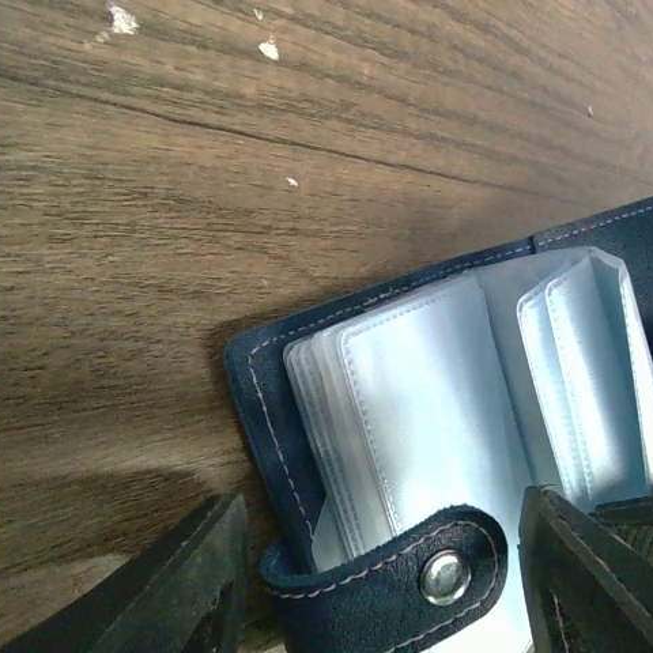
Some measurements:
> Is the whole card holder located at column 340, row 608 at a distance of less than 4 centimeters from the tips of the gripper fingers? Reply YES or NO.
YES.
